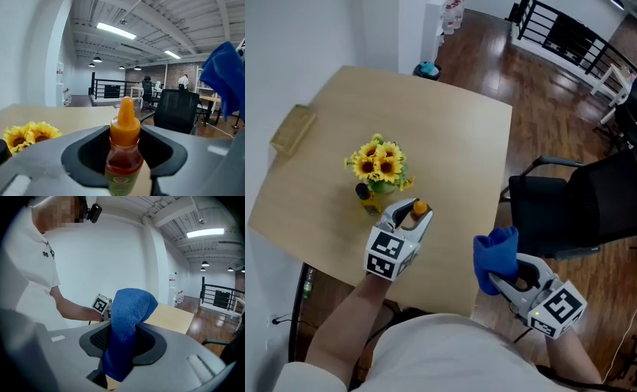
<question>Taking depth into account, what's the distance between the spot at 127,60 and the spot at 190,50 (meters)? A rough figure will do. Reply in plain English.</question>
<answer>They're about 3.5 m apart.</answer>
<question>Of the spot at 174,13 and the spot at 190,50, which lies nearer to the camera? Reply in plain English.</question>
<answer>The spot at 174,13 is closer to the camera.</answer>
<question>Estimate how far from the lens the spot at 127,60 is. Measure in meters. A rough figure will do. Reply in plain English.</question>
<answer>Roughly 5.0 m from the viewpoint.</answer>
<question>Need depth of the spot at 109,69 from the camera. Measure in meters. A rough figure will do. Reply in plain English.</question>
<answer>Its depth is about 4.8 m.</answer>
